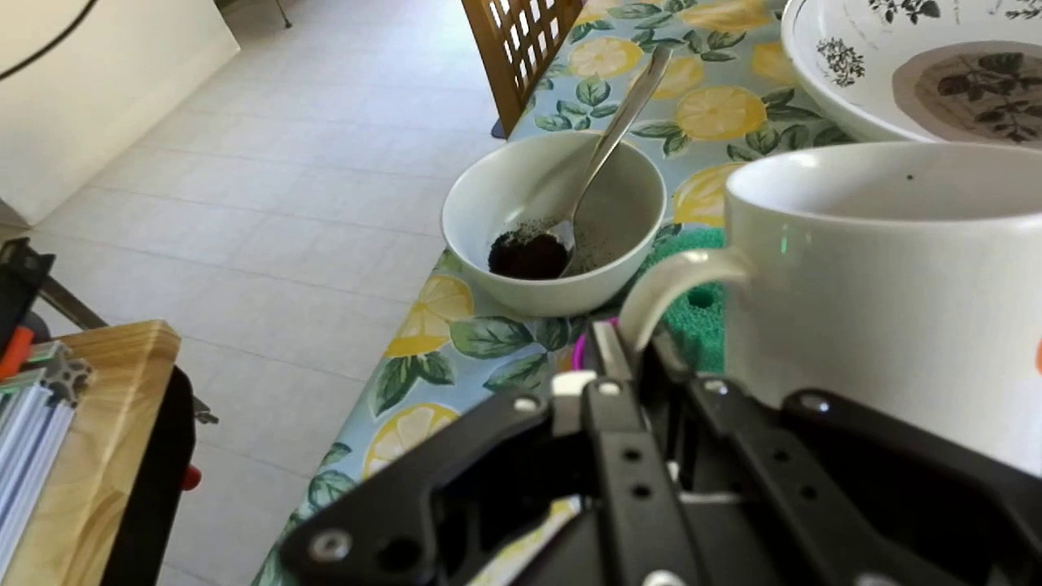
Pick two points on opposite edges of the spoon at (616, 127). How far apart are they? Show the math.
Real size ≈ 16.0 cm
Opposite edges: (560, 242), (656, 47)
Size in the image = √((656 − 560)² + (242 − 47)²) = 217 px
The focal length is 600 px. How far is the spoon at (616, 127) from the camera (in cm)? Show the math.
Depth = focal length × real size ÷ size in the image = 600 × 16.0 ÷ 217 = 44.2 cm
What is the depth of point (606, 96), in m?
0.571
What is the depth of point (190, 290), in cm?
163.4
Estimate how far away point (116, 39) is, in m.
2.153
